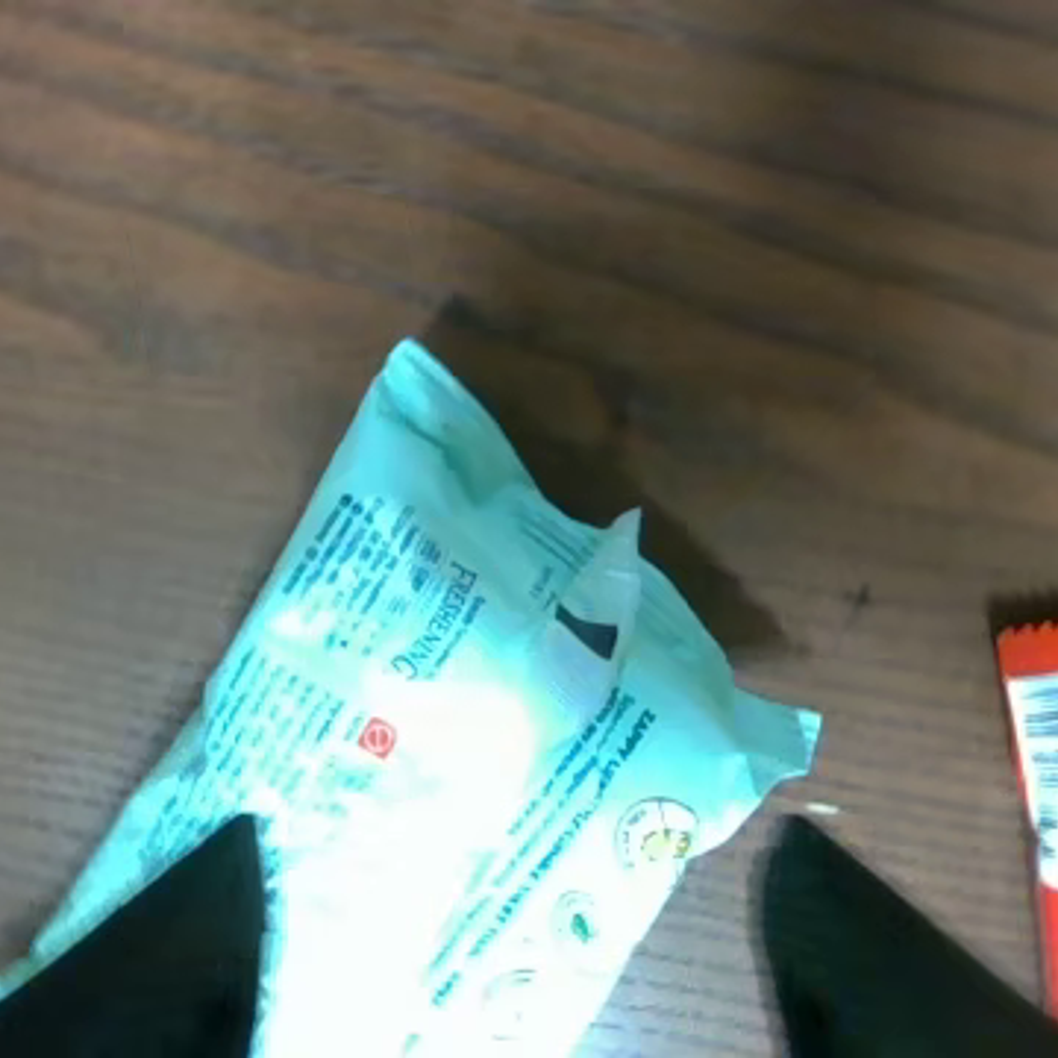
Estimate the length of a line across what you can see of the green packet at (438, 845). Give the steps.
Physical size ≈ 7.1 cm
Endpoints: (207, 693), (622, 966)
Size in pixels = √((622 − 207)² + (966 − 693)²) = 497 px
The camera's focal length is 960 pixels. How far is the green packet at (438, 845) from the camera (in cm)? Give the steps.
Distance = focal length × physical size ÷ size in pixels = 960 × 7.1 ÷ 497 = 13.7 cm
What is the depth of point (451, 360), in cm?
15.1
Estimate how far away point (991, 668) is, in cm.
15.3
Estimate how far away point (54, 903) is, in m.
0.162
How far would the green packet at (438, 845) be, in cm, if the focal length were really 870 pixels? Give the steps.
Distance = focal length × physical size ÷ size in pixels = 870 × 7.1 ÷ 497 = 12.4 cm
